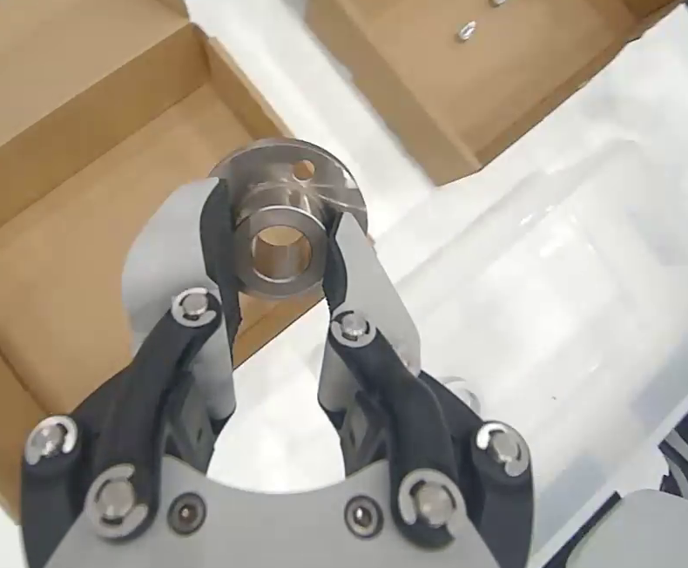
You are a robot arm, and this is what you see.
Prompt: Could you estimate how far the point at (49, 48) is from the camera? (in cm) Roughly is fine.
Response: The point at (49, 48) has a depth from the camera of 31 cm.

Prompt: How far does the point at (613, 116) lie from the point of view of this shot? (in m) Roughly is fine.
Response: The point at (613, 116) sits 0.45 m from the camera.

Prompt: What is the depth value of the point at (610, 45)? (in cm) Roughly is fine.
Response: The z-distance from the camera to the point at (610, 45) is 44 cm.

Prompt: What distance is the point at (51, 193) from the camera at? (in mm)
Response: Looking through the camera, the point at (51, 193) is about 317 mm away.

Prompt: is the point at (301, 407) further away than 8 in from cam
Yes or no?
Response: Yes.

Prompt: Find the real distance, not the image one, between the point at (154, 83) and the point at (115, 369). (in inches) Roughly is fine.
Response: The distance from the point at (154, 83) to the point at (115, 369) is 10 in.

